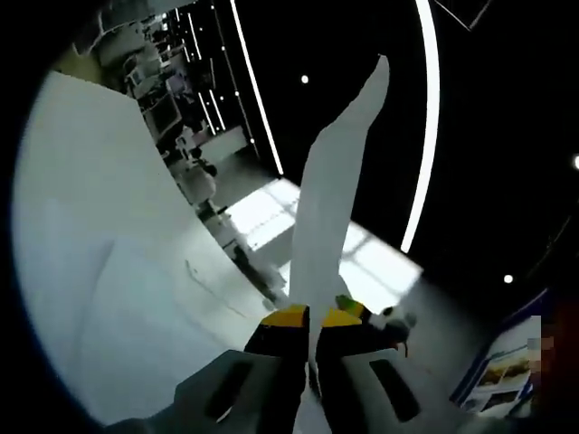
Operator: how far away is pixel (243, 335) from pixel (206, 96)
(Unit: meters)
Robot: 7.343 meters
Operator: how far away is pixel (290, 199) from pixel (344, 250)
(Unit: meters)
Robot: 1.870 meters
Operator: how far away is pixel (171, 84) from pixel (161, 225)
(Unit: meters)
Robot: 2.656 meters
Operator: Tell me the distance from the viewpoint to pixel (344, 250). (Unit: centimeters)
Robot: 315.2 centimeters
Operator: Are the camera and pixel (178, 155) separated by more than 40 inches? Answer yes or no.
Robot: Yes
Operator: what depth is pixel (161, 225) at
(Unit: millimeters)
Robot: 311 millimeters
